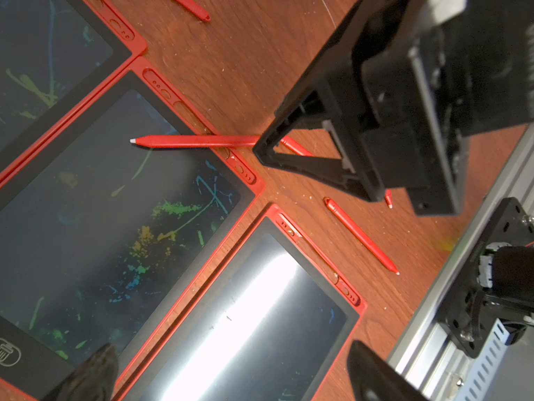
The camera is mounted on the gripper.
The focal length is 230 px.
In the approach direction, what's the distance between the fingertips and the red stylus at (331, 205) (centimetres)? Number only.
14.6
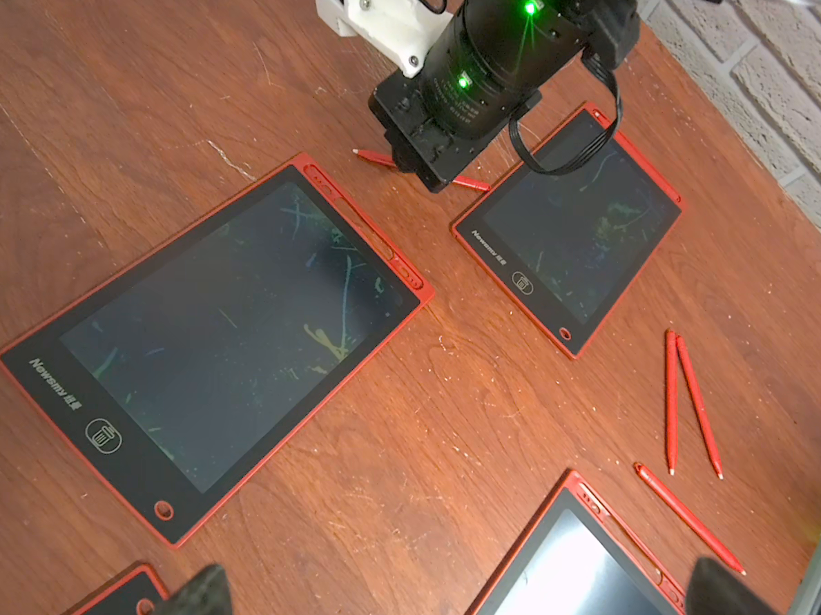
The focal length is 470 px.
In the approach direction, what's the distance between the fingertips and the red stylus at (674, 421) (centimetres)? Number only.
23.8
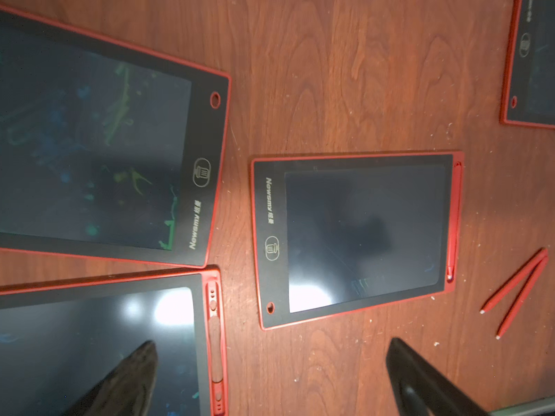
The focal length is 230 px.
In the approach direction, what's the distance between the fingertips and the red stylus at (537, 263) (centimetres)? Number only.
16.6
